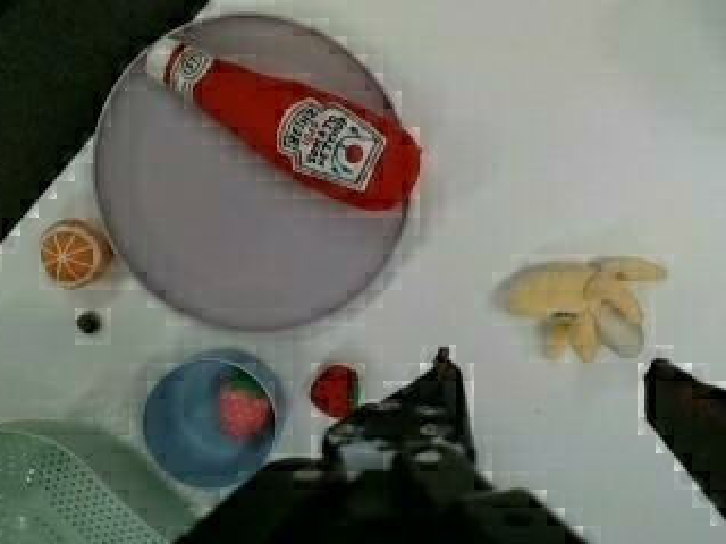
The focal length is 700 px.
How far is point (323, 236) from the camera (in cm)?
57.3
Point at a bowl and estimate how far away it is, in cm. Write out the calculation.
Position in the image: (189, 427)
Edge pixels: (162, 470), (267, 366)
Span in the image = sqrt((267 - 162)^2 + (470 - 366)^2) = 148 px
True span ≈ 11.0 cm
Distance from the camera = focal length * true span / span in the image = 700 * 11.0 / 148 = 52.0 cm
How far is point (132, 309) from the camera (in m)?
0.576
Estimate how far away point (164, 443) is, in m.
0.545
